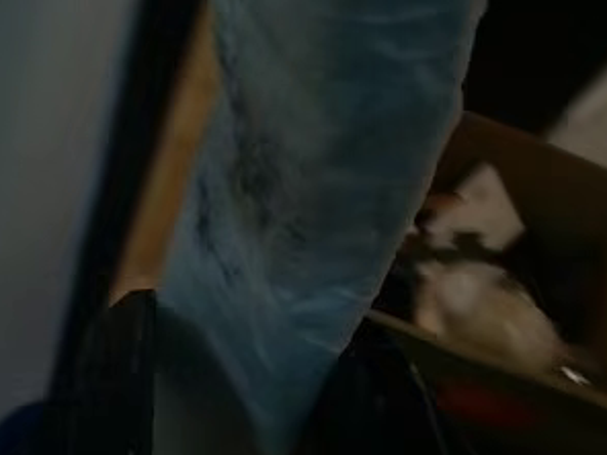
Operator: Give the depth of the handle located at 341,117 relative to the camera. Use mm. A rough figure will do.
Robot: 69
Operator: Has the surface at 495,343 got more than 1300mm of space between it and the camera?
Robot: nope
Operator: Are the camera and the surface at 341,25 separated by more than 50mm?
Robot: yep
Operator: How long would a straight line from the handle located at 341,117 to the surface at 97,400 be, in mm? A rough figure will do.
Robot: 34
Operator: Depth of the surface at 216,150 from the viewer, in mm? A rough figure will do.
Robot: 77
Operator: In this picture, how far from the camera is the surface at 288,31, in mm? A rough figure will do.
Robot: 67
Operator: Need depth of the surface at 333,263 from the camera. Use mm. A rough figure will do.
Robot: 78
